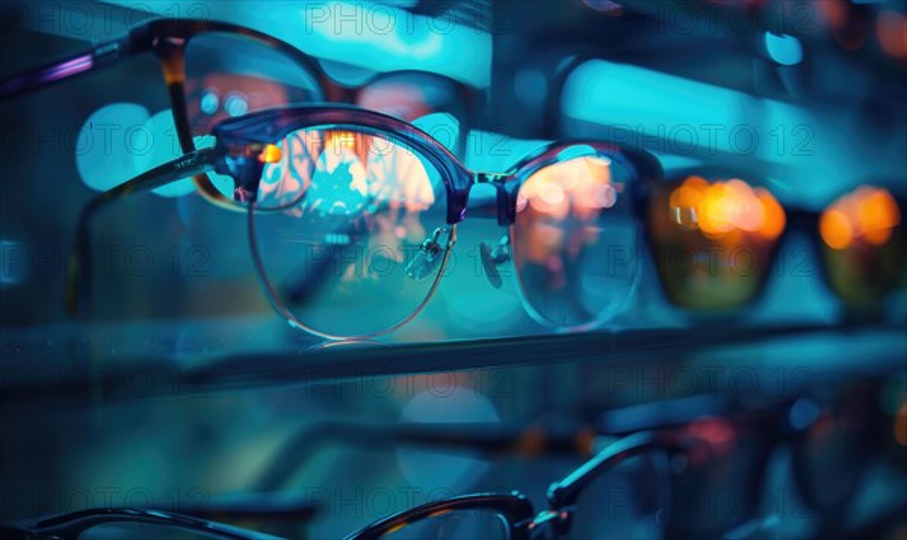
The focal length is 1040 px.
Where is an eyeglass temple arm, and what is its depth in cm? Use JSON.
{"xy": [117, 194], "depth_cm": 26.4}
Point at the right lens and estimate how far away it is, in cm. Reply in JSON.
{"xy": [349, 230], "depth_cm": 25.2}
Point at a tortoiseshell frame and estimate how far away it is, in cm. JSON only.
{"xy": [422, 145], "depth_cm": 25.5}
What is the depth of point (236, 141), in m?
0.235
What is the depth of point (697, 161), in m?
0.382
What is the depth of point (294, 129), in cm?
24.1
